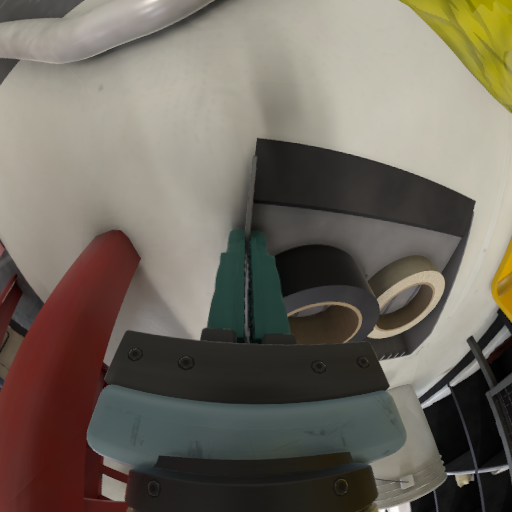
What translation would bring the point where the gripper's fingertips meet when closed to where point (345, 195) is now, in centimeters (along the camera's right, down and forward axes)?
(7.3, -3.3, -1.7)

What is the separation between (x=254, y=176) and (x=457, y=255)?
9.57 inches

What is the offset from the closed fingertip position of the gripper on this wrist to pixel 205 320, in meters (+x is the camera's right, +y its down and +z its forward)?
(-0.050, 0.085, 0.073)

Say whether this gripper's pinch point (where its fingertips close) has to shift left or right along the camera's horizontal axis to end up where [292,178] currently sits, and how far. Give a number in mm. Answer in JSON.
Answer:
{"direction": "right", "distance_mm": 32}

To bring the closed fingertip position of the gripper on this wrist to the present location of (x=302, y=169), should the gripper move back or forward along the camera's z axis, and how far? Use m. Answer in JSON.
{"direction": "back", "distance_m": 0.027}

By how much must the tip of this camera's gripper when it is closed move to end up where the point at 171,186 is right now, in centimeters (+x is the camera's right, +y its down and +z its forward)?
(-5.5, -3.9, -1.9)

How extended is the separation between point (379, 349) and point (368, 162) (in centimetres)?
23.8

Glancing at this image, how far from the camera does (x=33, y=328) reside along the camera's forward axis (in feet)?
0.298

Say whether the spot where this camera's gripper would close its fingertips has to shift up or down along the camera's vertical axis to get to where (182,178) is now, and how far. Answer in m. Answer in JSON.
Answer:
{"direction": "up", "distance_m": 0.043}

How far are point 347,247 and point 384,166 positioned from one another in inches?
2.97

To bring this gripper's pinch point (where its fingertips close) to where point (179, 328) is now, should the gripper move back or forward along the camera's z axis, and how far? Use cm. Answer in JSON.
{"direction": "forward", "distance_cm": 8.3}

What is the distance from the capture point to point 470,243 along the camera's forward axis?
186mm

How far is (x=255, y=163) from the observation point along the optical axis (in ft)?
0.447

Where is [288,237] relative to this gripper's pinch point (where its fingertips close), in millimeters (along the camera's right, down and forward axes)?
(33, -2, 5)

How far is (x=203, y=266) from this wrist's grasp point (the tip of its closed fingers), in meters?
0.052

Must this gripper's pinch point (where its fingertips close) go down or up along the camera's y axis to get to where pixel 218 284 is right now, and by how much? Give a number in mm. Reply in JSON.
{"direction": "down", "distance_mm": 25}

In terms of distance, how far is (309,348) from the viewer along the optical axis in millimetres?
62

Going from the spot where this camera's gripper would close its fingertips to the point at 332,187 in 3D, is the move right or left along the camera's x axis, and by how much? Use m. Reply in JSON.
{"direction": "right", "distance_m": 0.062}

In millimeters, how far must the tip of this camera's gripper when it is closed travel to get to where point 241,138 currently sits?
75

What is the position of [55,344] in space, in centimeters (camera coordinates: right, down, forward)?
(-11.9, 5.3, 8.6)
